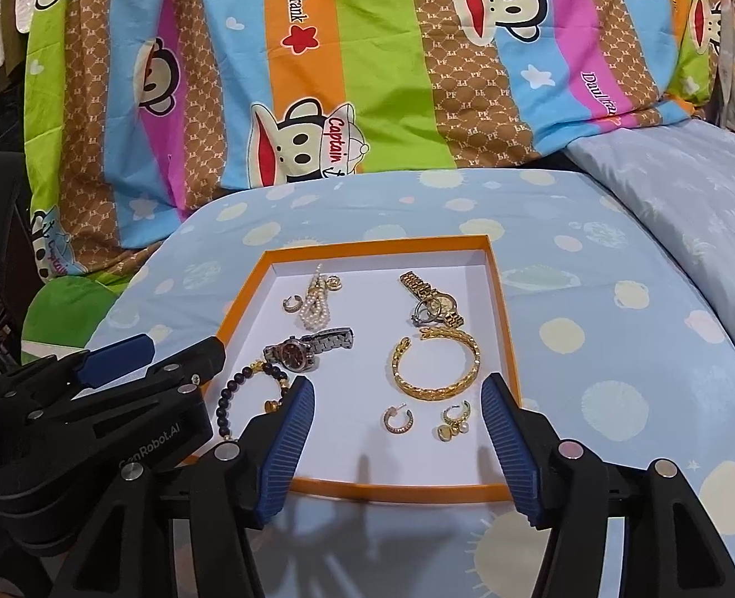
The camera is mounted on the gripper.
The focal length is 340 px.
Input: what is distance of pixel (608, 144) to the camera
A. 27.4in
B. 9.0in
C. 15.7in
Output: C
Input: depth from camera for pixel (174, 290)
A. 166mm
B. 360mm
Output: B
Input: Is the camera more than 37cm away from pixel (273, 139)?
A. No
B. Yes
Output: B
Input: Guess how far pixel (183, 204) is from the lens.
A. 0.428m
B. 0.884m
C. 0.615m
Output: C
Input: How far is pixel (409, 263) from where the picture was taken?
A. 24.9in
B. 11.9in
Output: B
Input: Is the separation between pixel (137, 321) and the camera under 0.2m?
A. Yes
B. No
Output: B
